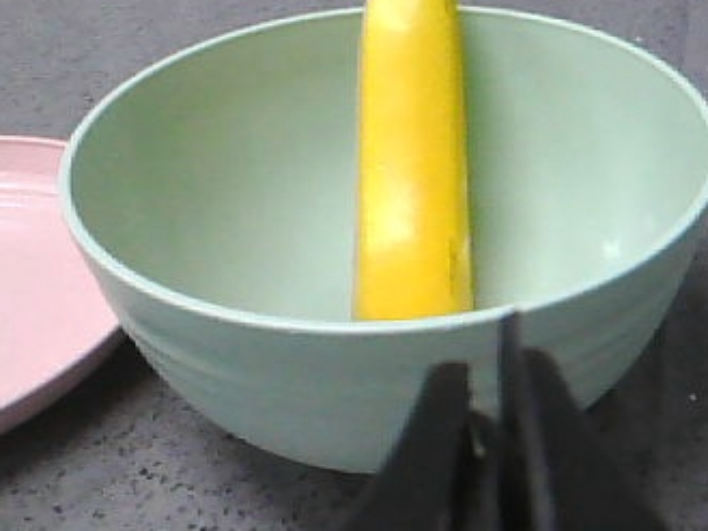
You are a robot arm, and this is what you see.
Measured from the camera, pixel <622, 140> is 0.372 meters away.
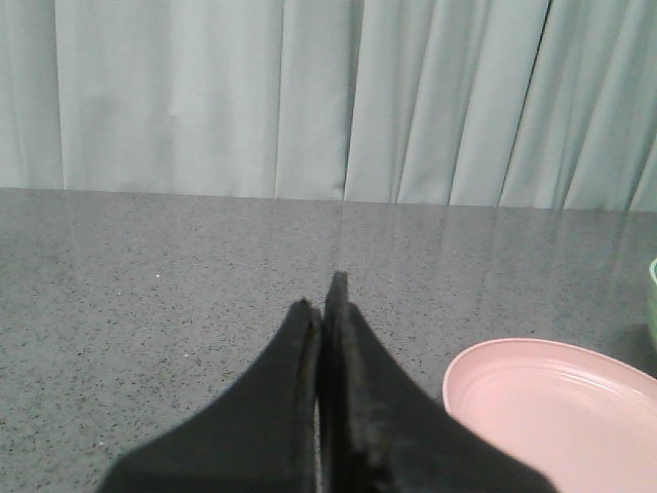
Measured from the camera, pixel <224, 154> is 0.791 meters away.
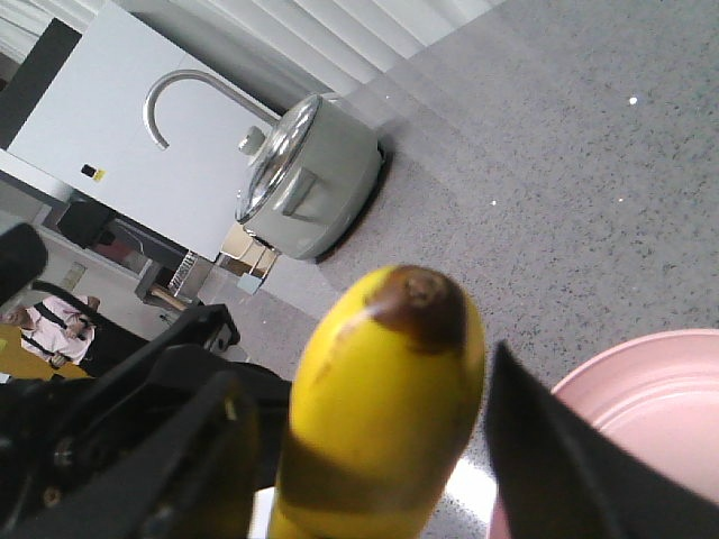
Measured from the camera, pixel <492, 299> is 0.459 meters away.
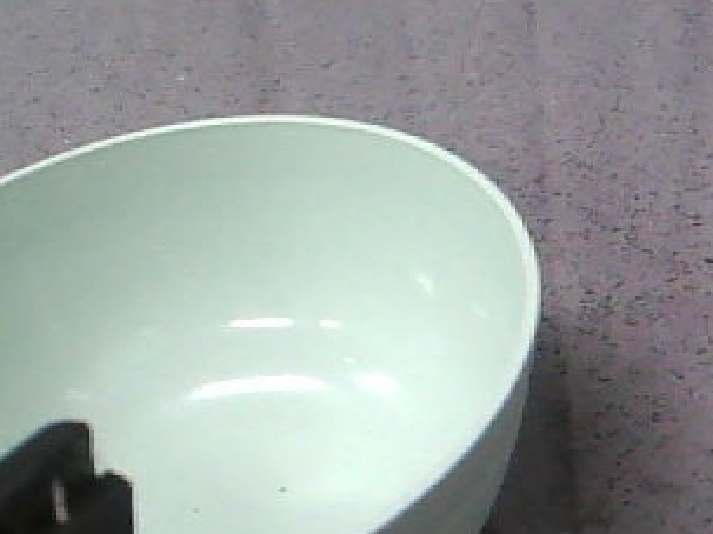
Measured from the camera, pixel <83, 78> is 0.656 meters away.
